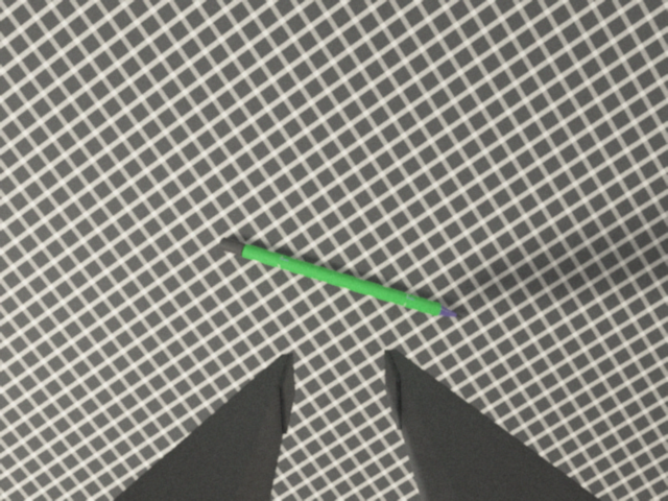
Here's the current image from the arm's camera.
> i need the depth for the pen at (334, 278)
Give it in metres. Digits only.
0.189
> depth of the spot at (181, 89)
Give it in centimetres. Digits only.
18.6
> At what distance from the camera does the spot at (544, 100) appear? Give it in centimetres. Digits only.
18.6
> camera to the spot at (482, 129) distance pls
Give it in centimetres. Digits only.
18.7
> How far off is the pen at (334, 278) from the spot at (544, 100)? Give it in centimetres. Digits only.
15.2
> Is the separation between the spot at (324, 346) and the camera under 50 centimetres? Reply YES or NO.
YES.
